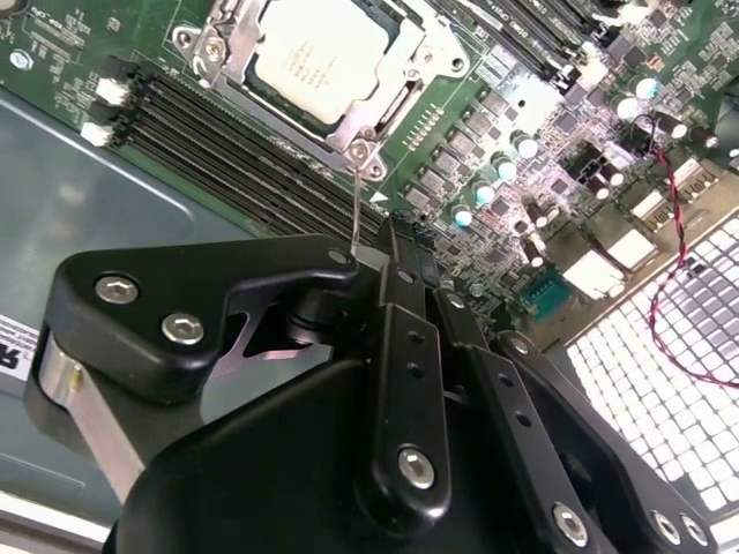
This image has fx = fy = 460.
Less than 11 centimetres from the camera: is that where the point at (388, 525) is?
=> yes
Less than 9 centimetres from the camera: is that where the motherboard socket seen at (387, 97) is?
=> no
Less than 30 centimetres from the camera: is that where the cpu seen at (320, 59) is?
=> yes
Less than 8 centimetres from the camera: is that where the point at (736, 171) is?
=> no
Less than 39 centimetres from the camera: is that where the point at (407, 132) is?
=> yes
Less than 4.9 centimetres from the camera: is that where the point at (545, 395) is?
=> no
